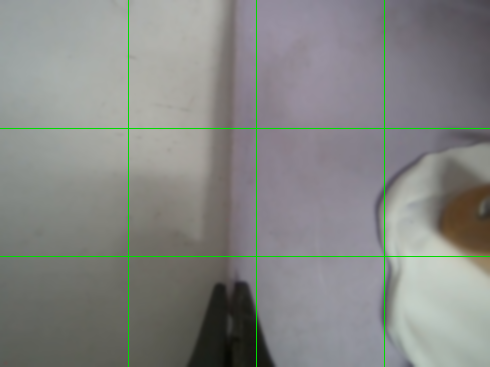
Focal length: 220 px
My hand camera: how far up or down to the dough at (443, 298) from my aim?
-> down by 1.9 centimetres
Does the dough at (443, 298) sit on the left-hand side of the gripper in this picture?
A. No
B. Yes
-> A
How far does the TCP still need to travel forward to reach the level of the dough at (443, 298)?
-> 1.0 centimetres
